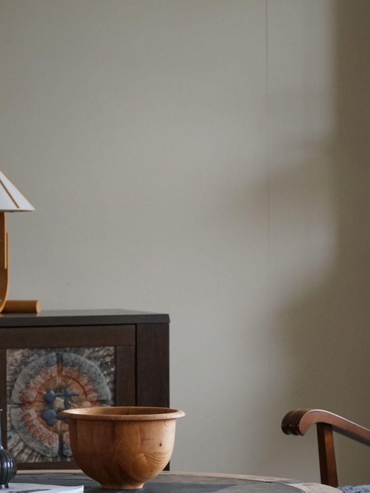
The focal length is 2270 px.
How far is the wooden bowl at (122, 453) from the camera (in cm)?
486.2
